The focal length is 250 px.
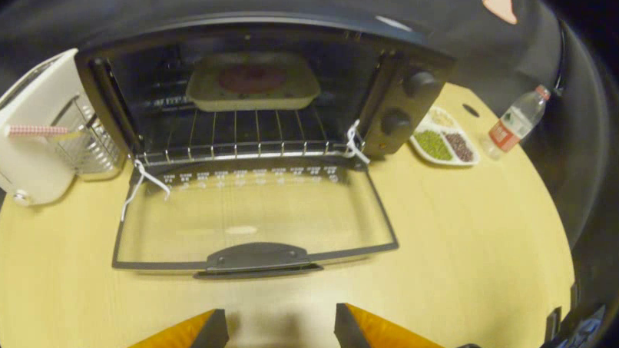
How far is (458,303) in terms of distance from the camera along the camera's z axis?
21.8 cm

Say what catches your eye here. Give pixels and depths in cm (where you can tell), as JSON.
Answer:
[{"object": "water bottle", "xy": [515, 122]}, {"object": "white toaster", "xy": [28, 134]}, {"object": "door handle", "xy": [257, 258], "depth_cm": 18.8}, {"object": "wire rack", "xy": [243, 134]}, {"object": "electric oven", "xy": [259, 99]}, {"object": "divided dish", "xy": [445, 140], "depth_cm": 39.2}]

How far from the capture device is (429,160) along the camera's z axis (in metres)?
0.35

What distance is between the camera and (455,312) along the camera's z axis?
21.0 cm

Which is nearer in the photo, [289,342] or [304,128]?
[289,342]

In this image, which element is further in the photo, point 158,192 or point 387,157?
point 387,157

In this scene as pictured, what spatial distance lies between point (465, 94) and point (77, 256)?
93.5 centimetres

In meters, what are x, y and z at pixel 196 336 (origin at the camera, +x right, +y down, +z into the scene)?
(-0.054, 0.091, 0.087)

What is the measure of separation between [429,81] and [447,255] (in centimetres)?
22.9

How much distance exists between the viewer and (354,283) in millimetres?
225

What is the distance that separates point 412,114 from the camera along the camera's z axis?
26.3 centimetres

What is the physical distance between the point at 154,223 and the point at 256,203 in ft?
0.39

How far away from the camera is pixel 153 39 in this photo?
0.14 meters

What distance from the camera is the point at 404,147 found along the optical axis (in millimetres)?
378

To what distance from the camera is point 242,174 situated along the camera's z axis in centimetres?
29.0

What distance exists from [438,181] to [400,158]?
7.2 cm

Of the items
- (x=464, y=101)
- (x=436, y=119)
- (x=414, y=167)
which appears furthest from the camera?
(x=464, y=101)

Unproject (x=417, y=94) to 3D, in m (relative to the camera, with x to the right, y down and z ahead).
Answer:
(0.115, -0.097, 0.230)
